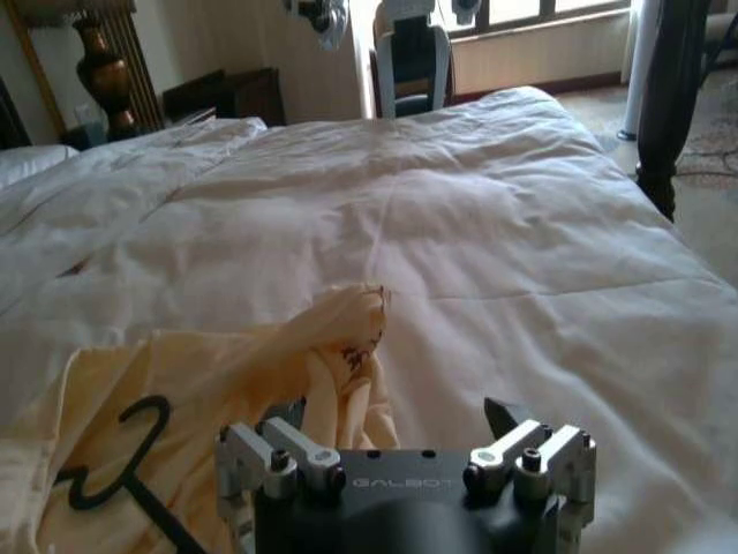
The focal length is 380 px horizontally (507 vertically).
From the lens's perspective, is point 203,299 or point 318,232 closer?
point 203,299

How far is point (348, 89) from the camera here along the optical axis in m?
3.04

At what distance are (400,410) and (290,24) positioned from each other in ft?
10.09

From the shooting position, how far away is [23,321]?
0.57 meters

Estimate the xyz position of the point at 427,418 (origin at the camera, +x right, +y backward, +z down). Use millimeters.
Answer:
(49, -339, 90)

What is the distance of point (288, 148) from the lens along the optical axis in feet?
3.83

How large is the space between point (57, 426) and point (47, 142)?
192.1 cm

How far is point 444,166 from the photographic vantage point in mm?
814

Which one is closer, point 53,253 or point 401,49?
point 53,253

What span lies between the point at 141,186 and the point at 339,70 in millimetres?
2374

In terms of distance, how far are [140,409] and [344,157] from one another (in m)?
0.73

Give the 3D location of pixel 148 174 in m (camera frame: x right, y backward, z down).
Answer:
(-0.590, -0.974, -0.217)

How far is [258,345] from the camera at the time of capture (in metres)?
0.38

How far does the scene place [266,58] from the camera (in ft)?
10.03

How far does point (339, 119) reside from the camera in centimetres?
314.7

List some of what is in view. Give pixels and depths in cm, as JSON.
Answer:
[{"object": "quilt", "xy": [484, 219], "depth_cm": 58.8}]

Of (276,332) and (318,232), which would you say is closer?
(276,332)

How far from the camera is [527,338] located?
390 millimetres
